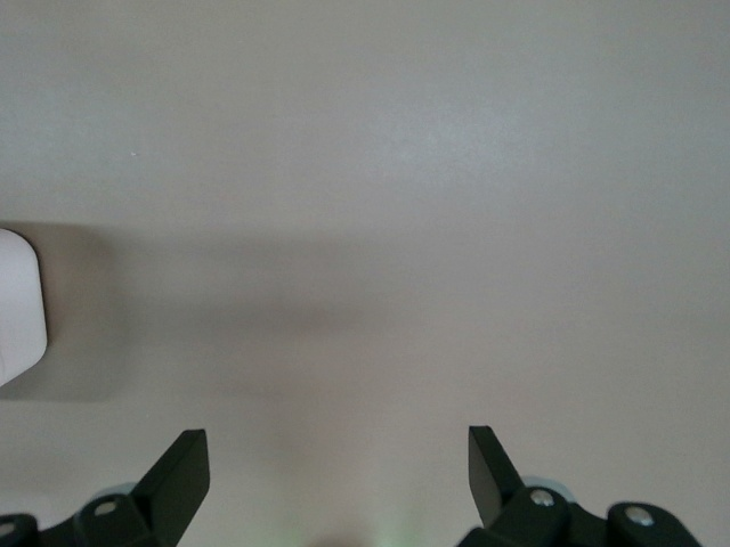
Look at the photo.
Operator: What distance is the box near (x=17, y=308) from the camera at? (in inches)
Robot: Its depth is about 21.1 in.
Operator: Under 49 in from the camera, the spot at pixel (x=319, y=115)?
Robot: yep
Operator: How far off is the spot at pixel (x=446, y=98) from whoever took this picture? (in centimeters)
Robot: It's roughly 53.6 cm from the lens.
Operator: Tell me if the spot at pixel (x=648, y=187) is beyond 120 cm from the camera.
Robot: nope
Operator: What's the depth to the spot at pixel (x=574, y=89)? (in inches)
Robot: It's about 20.9 in away.
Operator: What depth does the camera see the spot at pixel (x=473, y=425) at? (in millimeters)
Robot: 625 mm or so.
